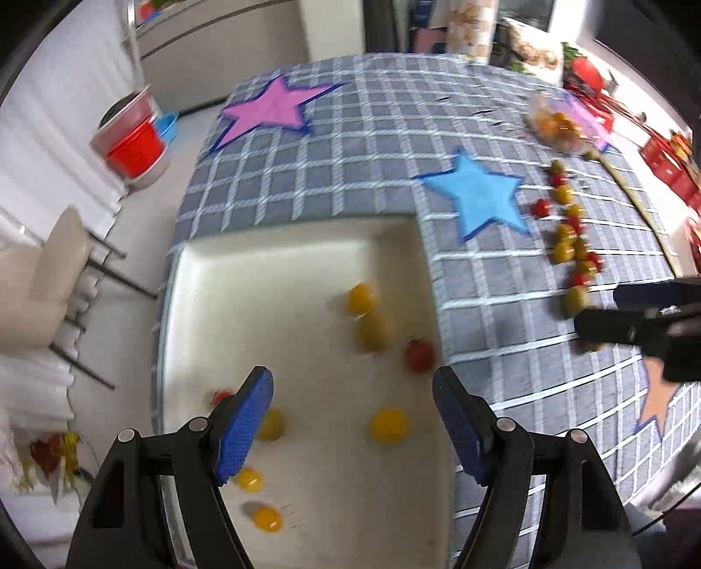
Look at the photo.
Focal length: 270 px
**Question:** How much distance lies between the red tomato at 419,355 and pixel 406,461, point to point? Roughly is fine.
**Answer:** Approx. 0.08 m.

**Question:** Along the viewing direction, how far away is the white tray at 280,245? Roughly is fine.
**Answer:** Approx. 0.22 m.

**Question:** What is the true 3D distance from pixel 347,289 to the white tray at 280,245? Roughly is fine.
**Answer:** Approx. 0.07 m.

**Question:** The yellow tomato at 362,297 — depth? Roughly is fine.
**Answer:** Approx. 0.18 m.

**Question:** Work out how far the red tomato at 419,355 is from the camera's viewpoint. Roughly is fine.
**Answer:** Approx. 0.17 m.

